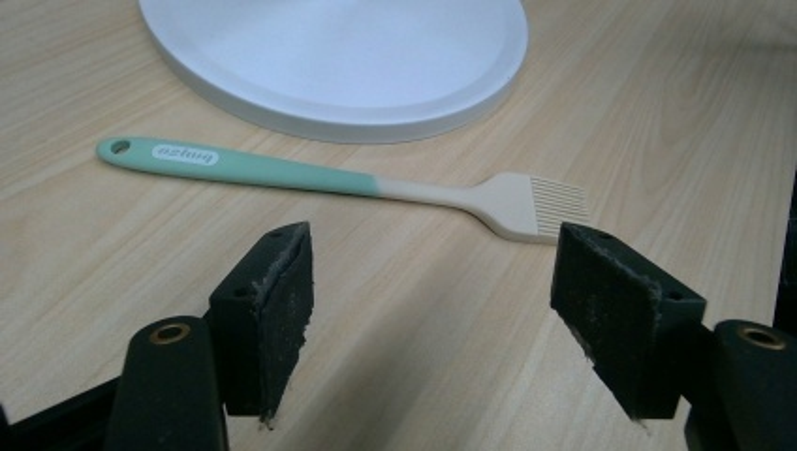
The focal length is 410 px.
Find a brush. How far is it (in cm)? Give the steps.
Pixel: (311, 173)
Edges: (138, 137), (588, 220)
Size in the image = sqrt((588 - 138)^2 + (220 - 137)^2) = 458 px
Physical size ≈ 19.1 cm
Depth = focal length * physical size / size in the image = 410 * 19.1 / 458 = 17.1 cm
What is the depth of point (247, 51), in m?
0.189
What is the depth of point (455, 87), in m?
0.203
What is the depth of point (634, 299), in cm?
7.3
